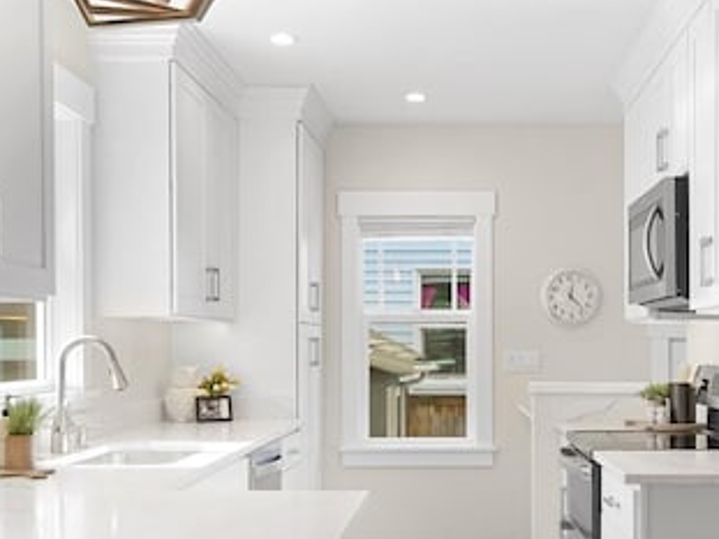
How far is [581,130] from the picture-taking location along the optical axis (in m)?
6.02

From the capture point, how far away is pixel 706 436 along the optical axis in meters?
3.88

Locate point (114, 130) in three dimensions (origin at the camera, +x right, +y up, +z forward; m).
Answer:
(-0.94, 0.53, 4.18)

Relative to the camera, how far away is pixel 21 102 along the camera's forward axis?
2.45 m

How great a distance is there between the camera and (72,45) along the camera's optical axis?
3.95 metres

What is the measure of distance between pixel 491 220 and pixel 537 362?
861 mm

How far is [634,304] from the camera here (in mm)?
4378

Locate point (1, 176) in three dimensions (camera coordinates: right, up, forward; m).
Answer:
(-0.77, 0.20, 2.34)

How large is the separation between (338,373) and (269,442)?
73.0 inches

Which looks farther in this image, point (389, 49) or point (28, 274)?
point (389, 49)

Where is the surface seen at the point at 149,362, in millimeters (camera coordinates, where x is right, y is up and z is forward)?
(-940, -421, 4770)

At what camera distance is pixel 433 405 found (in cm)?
612

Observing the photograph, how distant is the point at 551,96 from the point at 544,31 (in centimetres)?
114

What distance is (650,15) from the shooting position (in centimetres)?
394

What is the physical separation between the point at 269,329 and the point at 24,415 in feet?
7.75

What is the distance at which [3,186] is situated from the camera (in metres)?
2.35

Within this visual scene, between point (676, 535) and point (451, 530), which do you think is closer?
point (676, 535)

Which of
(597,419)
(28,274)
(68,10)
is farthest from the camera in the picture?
(597,419)

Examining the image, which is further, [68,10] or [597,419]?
[597,419]

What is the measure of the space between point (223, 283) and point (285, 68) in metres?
1.02

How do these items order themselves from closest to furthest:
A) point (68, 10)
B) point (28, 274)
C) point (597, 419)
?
1. point (28, 274)
2. point (68, 10)
3. point (597, 419)

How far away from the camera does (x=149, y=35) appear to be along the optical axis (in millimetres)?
4120

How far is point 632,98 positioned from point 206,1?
3.69 metres
